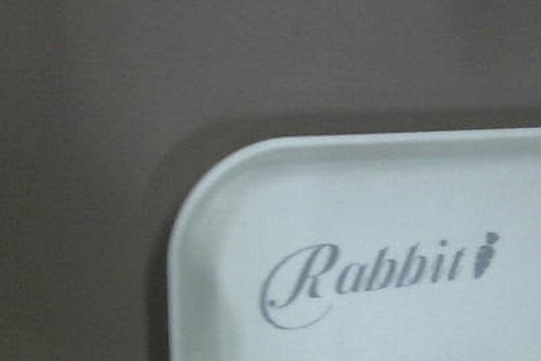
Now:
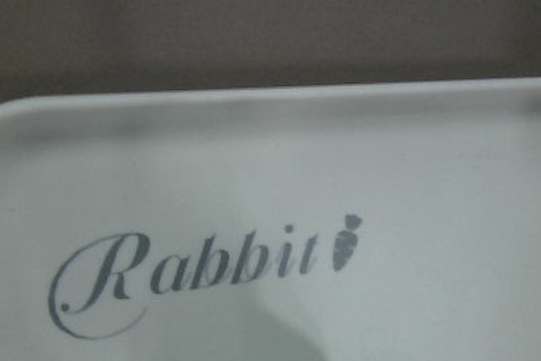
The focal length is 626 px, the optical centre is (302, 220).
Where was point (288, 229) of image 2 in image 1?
[443, 243]
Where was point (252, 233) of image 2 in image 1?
[415, 246]
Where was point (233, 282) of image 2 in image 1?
[397, 285]
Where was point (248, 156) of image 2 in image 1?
[417, 183]
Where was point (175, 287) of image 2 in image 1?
[354, 289]
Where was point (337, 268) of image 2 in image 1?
[476, 276]
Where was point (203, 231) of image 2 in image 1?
[379, 243]
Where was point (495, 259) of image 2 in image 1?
out of view
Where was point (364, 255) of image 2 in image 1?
[497, 266]
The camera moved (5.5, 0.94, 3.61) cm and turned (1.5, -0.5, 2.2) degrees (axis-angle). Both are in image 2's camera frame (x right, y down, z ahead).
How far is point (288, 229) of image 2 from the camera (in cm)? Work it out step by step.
Match in image 1: (443, 243)
Lens distortion: small
With the camera's turn undone = (443, 243) rotated by (-1.5, 0.5, -2.2) degrees = (450, 254)
Shift in x = 450 - 288 = 162 px
Pixels from centre = 450 - 302 = 148 px
Depth = (focal length * move right - pixels from centre * move ahead) / shift = (626 * 5.5 - 148 * 3.61) / 162 = (3443 - 534.28) / 162 = 2908.72 / 162 = 18.0 cm
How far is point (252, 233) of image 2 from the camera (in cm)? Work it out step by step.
Match in image 1: (415, 246)
Lens distortion: small
With the camera's turn undone = (415, 246) rotated by (-1.5, 0.5, -2.2) degrees = (422, 258)
Shift in x = 422 - 252 = 170 px
Pixels from centre = 422 - 302 = 120 px
Depth = (focal length * move right - pixels from centre * move ahead) / shift = (626 * 5.5 - 120 * 3.61) / 170 = (3443 - 433.2) / 170 = 3009.8 / 170 = 17.7 cm
